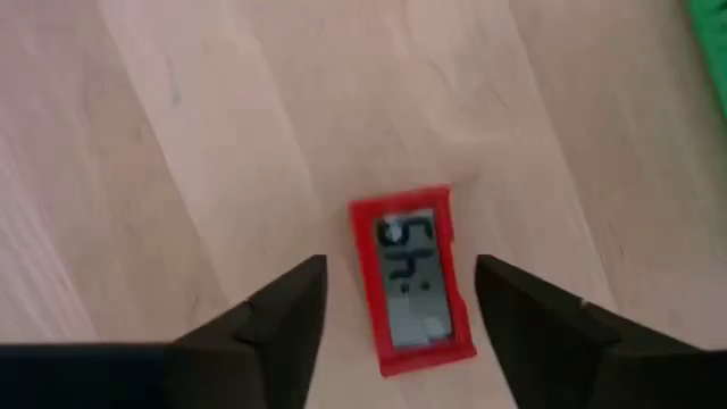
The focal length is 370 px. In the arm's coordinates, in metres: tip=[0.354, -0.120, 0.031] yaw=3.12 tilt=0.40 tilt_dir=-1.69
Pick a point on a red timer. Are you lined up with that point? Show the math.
Red timer: pixel (411, 278)
Spot straight below the gripper: (392, 259)
Offset right in the picture ~ 0.007 m
Offset up in the picture ~ -0.007 m
Picture right, in the arm's axes = (cos(yaw), sin(yaw)) = (cos(3.12), sin(3.12)) = (-1.000, 0.022)
Picture up, in the arm's axes = (-sin(yaw), cos(yaw)) = (-0.022, -1.000)
Move = offset right * picture right + offset up * picture up = 0.007 * (-1.000, 0.022) + (-0.007) * (-0.022, -1.000) = (-0.007, 0.007) m
Goal = tip + move = (0.354, -0.120) + (-0.007, 0.007) = (0.347, -0.113) m
Distance to move = sqrt((-0.007)**2 + 0.007**2) = 0.010 m
Lined up (within 0.02 m)? 0.010 < 0.02, so yes
